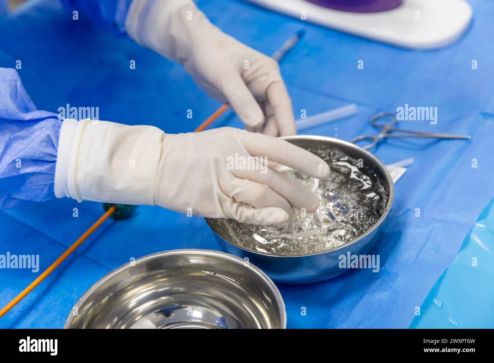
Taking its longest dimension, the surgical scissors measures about 134 millimetres.
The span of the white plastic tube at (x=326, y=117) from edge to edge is 12 millimetres.
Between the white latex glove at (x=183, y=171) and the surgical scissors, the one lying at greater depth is the surgical scissors.
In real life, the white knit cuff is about 70 millimetres long.
